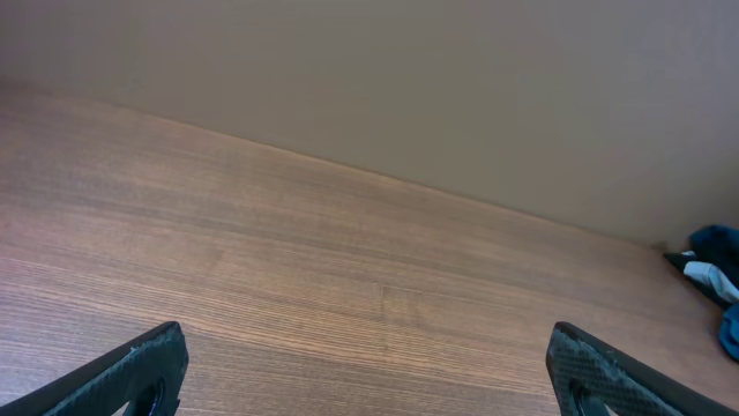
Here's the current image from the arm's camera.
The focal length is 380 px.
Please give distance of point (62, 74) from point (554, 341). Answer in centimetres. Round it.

71 cm

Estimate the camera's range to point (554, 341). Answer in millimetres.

93 mm

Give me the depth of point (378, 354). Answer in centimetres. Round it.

32 cm

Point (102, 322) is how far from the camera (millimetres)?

266 mm

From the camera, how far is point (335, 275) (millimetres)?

385 mm

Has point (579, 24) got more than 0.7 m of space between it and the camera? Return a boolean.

false

